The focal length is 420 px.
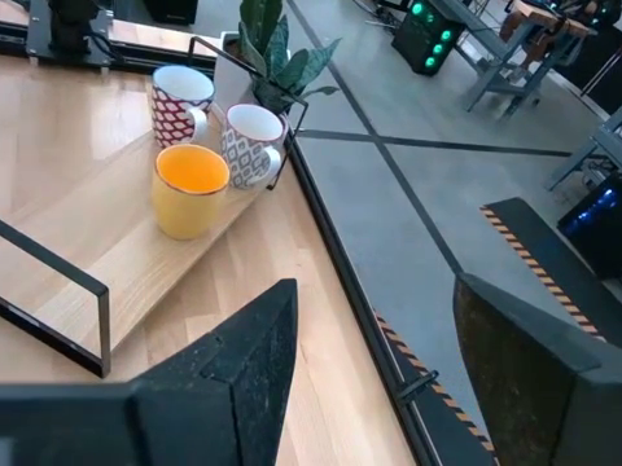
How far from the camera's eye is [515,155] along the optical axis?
2910 mm

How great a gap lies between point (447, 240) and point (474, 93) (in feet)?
5.347

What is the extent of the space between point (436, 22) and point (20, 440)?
351.9 centimetres

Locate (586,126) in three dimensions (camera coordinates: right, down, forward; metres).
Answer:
(2.564, -0.995, 3.783)

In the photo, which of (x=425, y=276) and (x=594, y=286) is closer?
(x=425, y=276)

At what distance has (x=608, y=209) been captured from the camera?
224.3 centimetres

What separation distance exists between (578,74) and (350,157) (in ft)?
10.766

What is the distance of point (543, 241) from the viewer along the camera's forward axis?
2350 millimetres

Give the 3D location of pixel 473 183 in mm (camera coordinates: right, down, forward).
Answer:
(976, -299, 2483)

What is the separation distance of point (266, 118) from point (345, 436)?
0.432 metres

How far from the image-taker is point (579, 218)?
2.391m

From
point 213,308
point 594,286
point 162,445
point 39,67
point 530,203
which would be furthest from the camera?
point 530,203

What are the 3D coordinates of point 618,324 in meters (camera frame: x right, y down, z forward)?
(1.585, 0.471, 2.088)

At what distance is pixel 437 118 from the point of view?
2.861 metres

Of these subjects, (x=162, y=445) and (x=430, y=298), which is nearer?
(x=162, y=445)

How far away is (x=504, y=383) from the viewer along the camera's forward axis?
78 mm

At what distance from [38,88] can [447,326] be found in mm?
1566

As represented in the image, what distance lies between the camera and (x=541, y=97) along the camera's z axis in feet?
12.563

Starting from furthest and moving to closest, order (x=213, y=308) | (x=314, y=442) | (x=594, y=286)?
(x=594, y=286)
(x=213, y=308)
(x=314, y=442)

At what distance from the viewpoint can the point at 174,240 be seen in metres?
0.541

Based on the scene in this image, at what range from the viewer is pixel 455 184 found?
7.927 ft

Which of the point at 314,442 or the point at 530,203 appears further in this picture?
the point at 530,203

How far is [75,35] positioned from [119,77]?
8.9 centimetres
